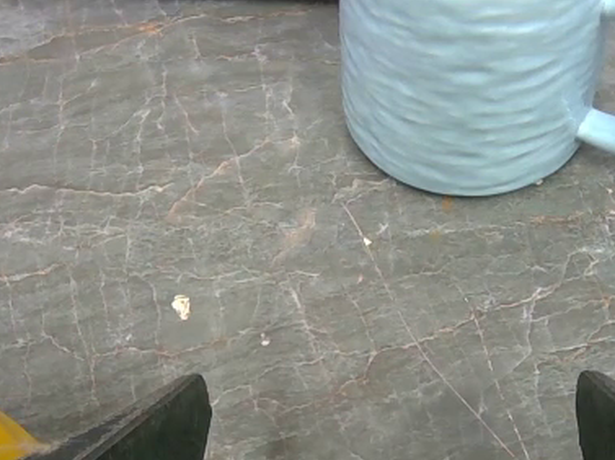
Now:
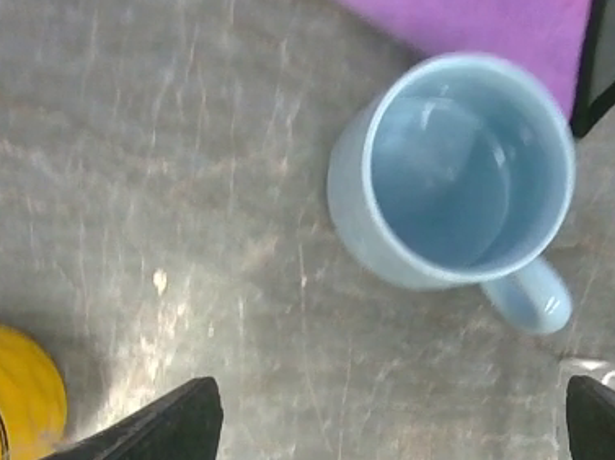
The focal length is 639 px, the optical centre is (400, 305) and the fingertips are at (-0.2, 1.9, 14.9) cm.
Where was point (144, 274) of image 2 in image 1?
[159, 306]
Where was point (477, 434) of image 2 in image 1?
out of view
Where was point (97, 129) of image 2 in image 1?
[75, 184]
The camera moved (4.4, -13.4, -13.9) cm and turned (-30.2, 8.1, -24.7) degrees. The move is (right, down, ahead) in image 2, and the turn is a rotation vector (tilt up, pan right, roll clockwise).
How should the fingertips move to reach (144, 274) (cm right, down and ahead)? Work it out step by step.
In image 1: (159, 306)
Lens distortion: small
Corrected for the turn = (159, 306) rotated by (30.2, -8.1, 24.7) degrees = (99, -236)
Disparity in y = -236 - 274 = -510 px
Pixels from centre = -236 - 305 = -541 px
Depth = (focal length * move down - pixels from centre * move ahead) / disparity = (639 * (-13.4) - (-541) * (-13.9)) / (-510) = (-8562.6 - 7519.9) / (-510) = -16082.5 / (-510) = 31.5 cm
Right of the camera = (x - centre x) * depth / focal length = (144 - 400) * 31.5 / 639 = -12.6 cm
Down from the camera = (y - centre y) * depth / focal length = (274 - 305) * 31.5 / 639 = -1.5 cm
From the fingertips = (right, down, depth) - fingertips = (-12.6, -1.5, 31.5) - (-0.2, 1.9, 14.9) = (-12.4, -3.4, 16.6) cm
Between the fingers? no
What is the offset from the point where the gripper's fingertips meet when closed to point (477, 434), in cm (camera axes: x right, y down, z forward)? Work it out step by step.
In image 1: out of view, so can't triangulate
Estimated depth: about 35.6 cm
Right of the camera = (x - centre x) * depth / focal length = (477 - 400) * 35.6 / 639 = 4.3 cm
Down from the camera = (y - centre y) * depth / focal length = (434 - 305) * 35.6 / 639 = 7.2 cm
From the fingertips = (right, down, depth) - fingertips = (4.3, 7.2, 35.6) - (-0.2, 1.9, 14.9) = (4.5, 5.3, 20.7) cm
Between the fingers? no
